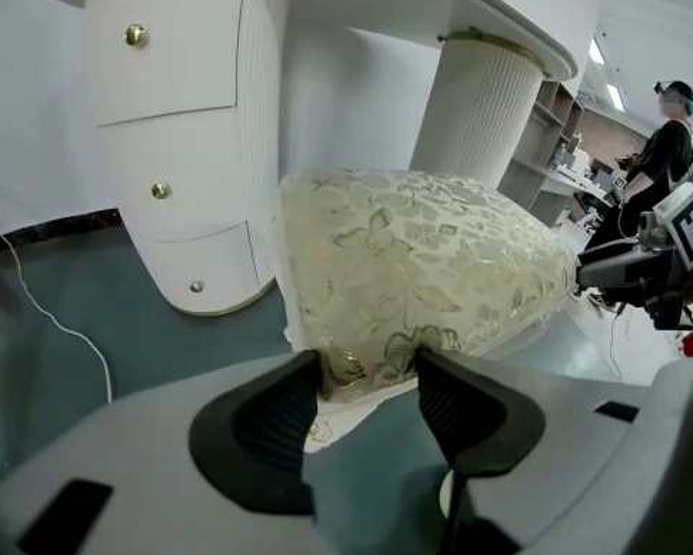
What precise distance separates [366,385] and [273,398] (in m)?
0.049

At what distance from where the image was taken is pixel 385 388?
111 mm

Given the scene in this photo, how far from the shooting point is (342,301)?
12.3cm

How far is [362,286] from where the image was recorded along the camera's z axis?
0.127m

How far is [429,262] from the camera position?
0.137m

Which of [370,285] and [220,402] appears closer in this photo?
[220,402]

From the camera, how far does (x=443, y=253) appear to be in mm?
141

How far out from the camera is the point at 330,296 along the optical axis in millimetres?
124

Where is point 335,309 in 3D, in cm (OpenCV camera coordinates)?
(-0.6, 1.8, 12.1)

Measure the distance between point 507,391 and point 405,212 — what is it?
0.441 ft

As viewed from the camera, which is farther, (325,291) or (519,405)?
(325,291)

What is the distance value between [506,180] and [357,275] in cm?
128.6

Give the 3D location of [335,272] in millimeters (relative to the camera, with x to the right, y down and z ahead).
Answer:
(-7, -3, 131)

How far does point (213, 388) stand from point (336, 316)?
0.222ft

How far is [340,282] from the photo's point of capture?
0.128 m

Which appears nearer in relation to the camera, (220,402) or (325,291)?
(220,402)

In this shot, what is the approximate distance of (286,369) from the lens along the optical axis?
0.308 ft
